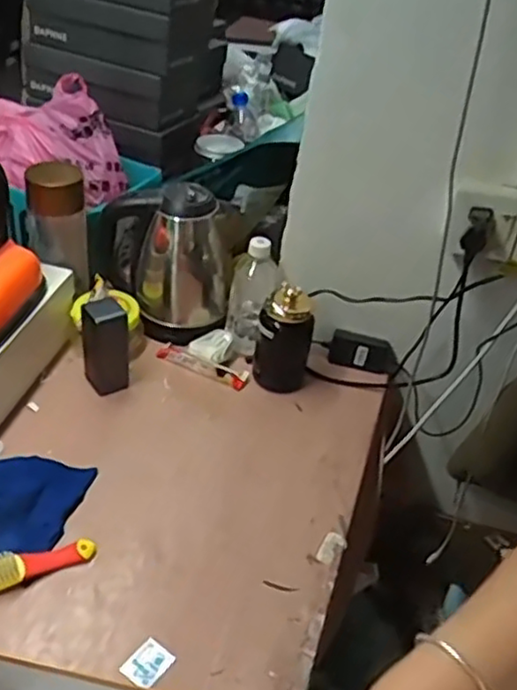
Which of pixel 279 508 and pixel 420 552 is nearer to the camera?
pixel 279 508

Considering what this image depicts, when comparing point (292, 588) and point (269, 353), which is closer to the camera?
point (292, 588)

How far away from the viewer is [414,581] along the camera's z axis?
51.45 inches

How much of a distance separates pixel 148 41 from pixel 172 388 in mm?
591

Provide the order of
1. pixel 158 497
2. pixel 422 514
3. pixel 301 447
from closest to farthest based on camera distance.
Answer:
pixel 158 497
pixel 301 447
pixel 422 514

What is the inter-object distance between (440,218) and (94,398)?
52.7 cm

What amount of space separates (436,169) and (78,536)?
0.607m

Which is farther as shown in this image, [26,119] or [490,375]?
[26,119]

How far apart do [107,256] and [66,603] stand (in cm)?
53.3

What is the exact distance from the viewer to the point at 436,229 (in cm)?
96.1

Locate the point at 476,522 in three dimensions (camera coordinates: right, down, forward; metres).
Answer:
(0.370, 0.303, 1.206)

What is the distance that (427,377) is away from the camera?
1045mm

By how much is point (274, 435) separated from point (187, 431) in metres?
0.119

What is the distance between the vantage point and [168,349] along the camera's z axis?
1.043 meters

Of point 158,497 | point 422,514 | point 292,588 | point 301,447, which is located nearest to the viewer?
point 292,588

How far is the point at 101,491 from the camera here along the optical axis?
0.835 metres

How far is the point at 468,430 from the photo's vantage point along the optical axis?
1.084 metres

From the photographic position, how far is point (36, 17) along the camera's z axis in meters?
1.245

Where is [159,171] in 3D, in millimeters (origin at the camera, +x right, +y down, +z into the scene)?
(-175, -305, 1229)

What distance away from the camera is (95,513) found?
80.6cm

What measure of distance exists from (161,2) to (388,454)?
0.786 metres

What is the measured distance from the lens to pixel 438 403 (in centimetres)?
103.9

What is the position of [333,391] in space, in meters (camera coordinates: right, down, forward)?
(0.109, 0.069, 1.037)
